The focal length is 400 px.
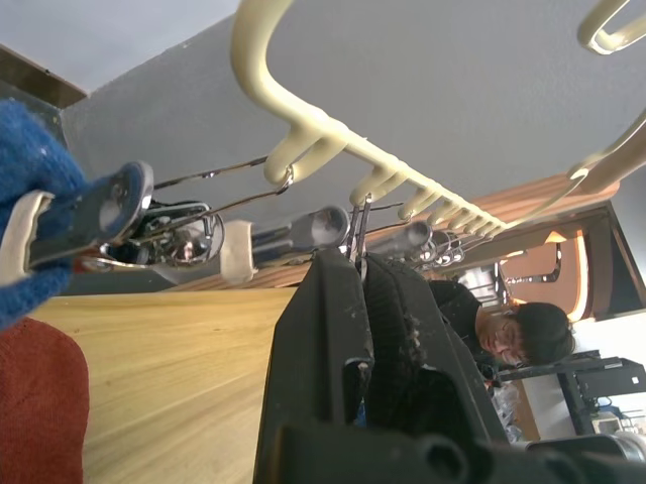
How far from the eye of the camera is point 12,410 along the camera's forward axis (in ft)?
0.771

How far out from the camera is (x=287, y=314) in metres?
0.072

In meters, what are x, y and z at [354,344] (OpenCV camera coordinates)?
(0.005, 0.016, 0.062)

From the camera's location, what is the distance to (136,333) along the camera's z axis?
33.5 centimetres

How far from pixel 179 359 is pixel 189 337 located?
0.091 ft

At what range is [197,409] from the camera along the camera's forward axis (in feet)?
1.139

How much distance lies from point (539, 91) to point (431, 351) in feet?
1.819

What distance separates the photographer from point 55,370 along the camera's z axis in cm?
26.4

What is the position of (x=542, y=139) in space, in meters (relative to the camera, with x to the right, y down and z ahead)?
(0.271, -0.126, 0.484)

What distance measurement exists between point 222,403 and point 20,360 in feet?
0.587

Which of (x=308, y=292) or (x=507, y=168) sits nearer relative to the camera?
(x=308, y=292)

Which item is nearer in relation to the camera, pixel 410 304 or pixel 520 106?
pixel 410 304

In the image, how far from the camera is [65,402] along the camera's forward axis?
0.261 metres

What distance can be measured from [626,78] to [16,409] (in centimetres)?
61.9

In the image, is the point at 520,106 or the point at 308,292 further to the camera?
the point at 520,106

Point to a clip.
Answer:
(192, 236)

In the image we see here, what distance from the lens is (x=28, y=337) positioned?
262 mm

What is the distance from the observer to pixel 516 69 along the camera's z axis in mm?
542
